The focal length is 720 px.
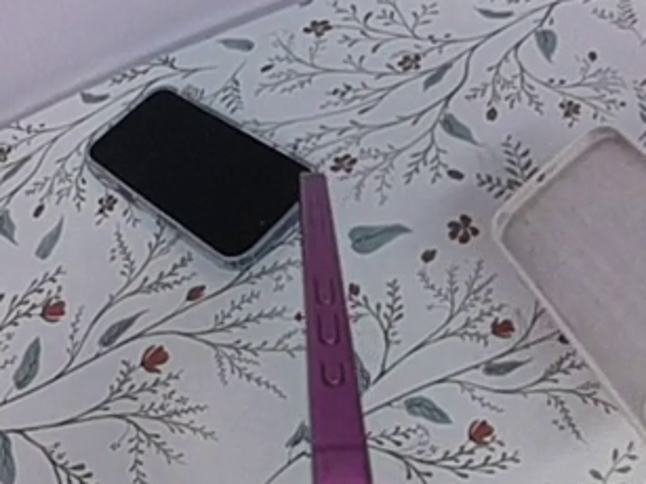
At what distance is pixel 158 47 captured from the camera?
51.7cm

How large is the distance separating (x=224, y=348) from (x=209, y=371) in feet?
0.046

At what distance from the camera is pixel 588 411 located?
0.303m

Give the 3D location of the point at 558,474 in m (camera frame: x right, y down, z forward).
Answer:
(0.102, 0.102, 0.290)

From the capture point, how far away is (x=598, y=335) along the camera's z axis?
262 mm

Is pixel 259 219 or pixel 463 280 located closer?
pixel 463 280

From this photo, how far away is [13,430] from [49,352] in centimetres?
4.7

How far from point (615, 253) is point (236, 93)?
274 millimetres

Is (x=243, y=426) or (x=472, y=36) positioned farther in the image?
(x=472, y=36)

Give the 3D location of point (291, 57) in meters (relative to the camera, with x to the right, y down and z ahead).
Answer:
(-0.021, -0.122, 0.467)

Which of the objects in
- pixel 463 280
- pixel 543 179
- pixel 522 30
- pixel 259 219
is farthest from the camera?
pixel 522 30

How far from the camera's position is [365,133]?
41.7 centimetres

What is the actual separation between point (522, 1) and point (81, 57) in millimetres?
320

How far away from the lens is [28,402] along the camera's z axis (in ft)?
1.161

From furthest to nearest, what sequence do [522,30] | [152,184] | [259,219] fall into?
1. [522,30]
2. [152,184]
3. [259,219]

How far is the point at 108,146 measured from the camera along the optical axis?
0.435 metres

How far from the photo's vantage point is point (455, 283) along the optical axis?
1.156ft

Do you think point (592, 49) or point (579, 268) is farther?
point (592, 49)

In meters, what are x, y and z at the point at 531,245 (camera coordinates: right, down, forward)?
(0.088, 0.002, 0.295)

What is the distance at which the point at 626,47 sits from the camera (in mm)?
423

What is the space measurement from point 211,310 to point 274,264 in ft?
0.135

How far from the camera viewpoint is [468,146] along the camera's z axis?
399 mm

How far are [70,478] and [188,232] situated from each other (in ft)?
0.473
